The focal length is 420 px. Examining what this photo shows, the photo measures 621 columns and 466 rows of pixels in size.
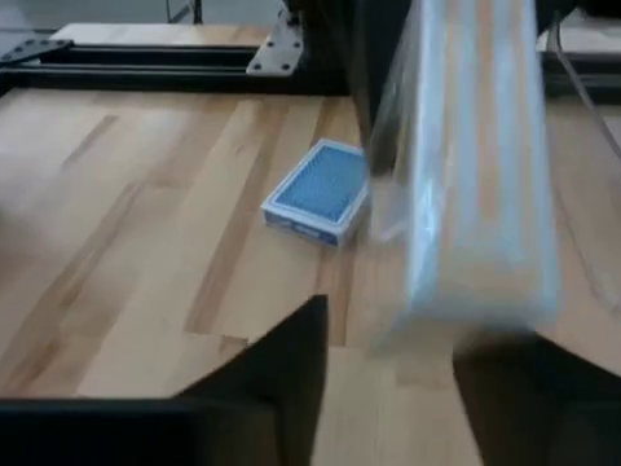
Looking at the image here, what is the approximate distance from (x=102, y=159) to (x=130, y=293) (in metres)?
0.17

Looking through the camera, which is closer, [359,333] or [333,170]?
[359,333]

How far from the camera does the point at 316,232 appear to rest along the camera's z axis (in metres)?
0.29

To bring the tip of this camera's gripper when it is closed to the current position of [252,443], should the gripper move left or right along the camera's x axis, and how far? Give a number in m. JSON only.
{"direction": "left", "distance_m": 0.028}

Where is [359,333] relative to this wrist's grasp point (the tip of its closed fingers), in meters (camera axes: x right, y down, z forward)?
(0.008, 0.039, 0.138)

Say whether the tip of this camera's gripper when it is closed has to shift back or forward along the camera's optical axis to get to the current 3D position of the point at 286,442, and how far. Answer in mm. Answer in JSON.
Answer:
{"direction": "back", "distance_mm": 45}

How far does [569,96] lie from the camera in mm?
382

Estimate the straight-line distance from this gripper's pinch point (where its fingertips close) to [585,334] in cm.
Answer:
18.6

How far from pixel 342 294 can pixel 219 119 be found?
241mm

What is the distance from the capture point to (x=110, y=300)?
28.5 centimetres

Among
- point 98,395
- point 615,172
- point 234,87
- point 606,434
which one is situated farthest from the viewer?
point 234,87

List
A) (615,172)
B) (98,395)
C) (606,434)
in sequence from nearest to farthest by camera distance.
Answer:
(606,434) → (98,395) → (615,172)

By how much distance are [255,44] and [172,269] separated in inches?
12.64

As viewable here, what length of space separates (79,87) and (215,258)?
0.32 metres

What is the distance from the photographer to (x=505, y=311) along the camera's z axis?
0.06 meters

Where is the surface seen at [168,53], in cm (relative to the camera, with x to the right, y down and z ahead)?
(-16.0, -20.5, 49.7)

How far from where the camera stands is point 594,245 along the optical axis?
0.873ft

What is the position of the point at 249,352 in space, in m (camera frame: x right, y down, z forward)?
(-0.010, 0.021, 0.074)

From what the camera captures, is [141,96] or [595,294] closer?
[595,294]

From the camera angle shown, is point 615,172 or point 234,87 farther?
point 234,87

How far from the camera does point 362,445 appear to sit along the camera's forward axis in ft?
0.67

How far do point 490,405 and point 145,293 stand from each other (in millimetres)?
252

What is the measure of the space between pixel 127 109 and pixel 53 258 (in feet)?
0.65

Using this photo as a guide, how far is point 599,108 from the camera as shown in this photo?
0.37 m

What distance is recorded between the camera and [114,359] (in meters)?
0.25

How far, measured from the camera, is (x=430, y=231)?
59 mm

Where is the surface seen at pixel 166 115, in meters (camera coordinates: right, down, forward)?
(-0.143, -0.117, 0.435)
